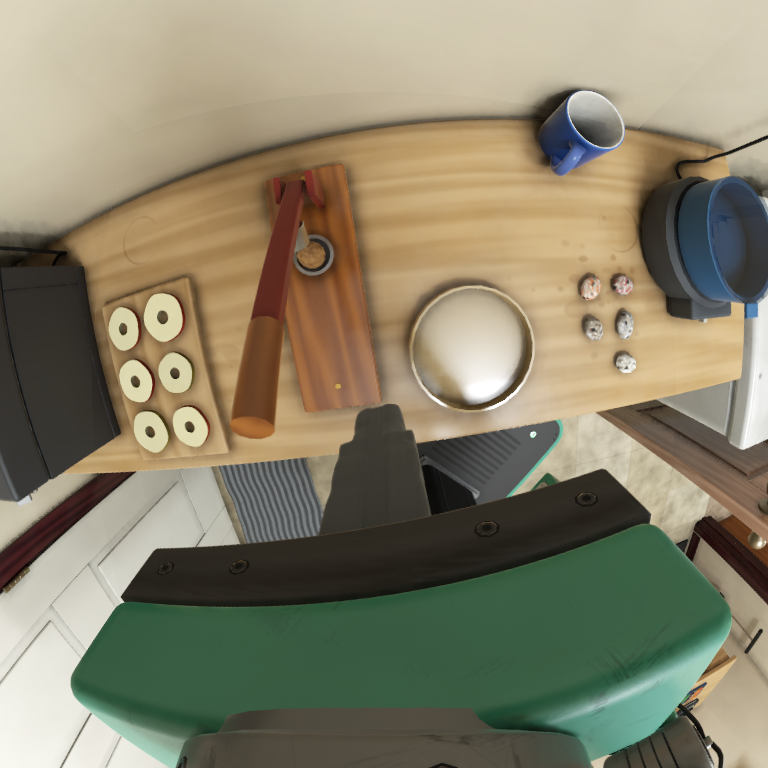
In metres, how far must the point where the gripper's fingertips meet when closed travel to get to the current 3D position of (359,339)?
0.268

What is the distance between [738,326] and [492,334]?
489 mm

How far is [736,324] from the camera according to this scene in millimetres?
436

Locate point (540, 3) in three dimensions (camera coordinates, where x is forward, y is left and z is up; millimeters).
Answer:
(154, -117, 284)

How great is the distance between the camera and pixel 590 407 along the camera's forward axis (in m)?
0.477

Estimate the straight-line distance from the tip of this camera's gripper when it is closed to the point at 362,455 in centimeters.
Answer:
5.4

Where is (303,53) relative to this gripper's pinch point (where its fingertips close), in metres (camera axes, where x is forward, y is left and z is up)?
(0.030, 0.065, 0.292)

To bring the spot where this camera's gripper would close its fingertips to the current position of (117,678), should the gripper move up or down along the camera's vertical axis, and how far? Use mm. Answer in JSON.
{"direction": "down", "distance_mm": 27}

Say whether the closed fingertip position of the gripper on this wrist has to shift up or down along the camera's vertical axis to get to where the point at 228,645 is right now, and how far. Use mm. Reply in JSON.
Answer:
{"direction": "down", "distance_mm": 20}

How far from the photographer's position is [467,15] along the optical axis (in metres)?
0.179

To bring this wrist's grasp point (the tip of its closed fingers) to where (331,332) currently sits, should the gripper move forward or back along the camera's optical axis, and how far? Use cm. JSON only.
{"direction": "forward", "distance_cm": 25.4}

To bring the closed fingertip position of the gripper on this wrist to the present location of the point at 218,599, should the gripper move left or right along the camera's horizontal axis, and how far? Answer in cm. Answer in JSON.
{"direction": "left", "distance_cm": 3.1}

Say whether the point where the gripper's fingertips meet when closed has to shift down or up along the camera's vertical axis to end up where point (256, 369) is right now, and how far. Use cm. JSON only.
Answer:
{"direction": "up", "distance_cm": 3.0}

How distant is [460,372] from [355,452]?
348 mm

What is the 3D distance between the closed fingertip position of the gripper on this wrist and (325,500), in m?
1.409

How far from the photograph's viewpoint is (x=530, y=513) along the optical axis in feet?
0.211

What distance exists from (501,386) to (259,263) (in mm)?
348

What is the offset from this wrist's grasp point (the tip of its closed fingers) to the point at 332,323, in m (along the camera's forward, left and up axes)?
(0.251, 0.061, 0.094)

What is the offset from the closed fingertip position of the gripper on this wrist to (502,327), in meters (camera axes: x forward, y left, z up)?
(0.264, -0.150, 0.093)

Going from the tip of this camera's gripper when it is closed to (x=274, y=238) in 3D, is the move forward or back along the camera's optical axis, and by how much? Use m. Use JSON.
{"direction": "forward", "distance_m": 0.090}
